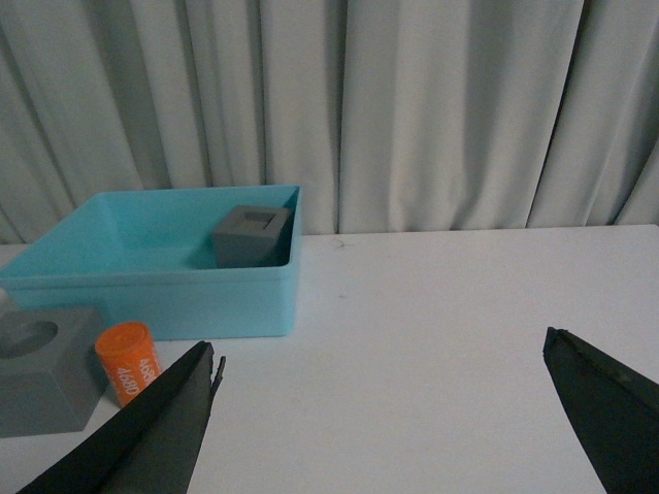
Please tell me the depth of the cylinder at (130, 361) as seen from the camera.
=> 14.1 in
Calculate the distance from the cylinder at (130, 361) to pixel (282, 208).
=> 11.8 in
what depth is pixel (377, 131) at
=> 23.1 in
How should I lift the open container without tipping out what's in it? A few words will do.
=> Keep it level, support both sides
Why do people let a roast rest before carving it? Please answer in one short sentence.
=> Resting helps the meat hold on to its juices when it is cut.
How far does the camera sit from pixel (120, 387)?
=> 14.6 in
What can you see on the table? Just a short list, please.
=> Blue box, two gray blocks, orange cylinder
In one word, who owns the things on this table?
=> Unknown
